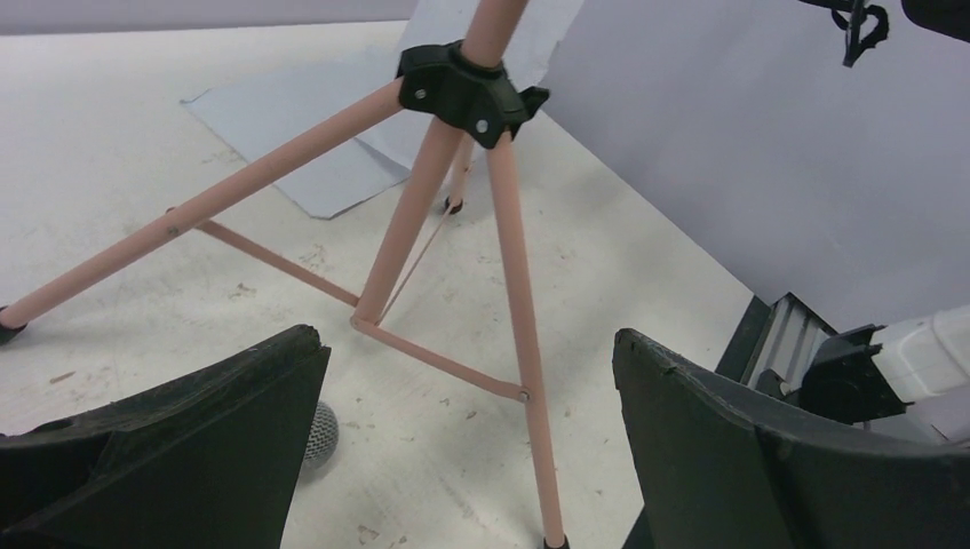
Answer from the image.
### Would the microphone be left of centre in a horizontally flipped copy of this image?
No.

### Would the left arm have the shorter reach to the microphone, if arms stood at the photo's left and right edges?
Yes.

